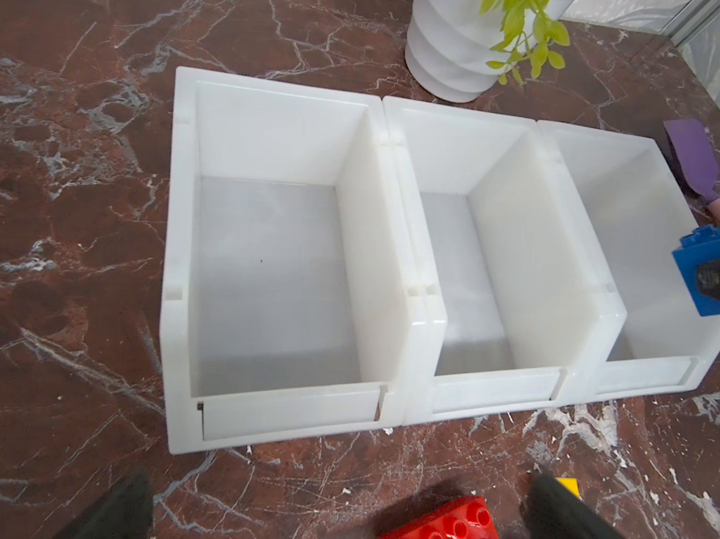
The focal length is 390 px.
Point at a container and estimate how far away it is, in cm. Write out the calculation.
Pixel: (276, 86)
Edge pixels: (420, 102), (459, 418)
Size in pixels = sqrt((459 - 420)^2 + (418 - 102)^2) = 318 px
Physical size: about 18.4 cm
Depth = focal length * physical size / size in pixels = 390 * 18.4 / 318 = 22.6 cm
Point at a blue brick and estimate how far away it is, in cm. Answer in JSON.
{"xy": [696, 262], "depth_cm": 22.3}
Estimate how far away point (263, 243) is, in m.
0.270
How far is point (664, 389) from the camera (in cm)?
27.9
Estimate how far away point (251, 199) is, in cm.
28.1
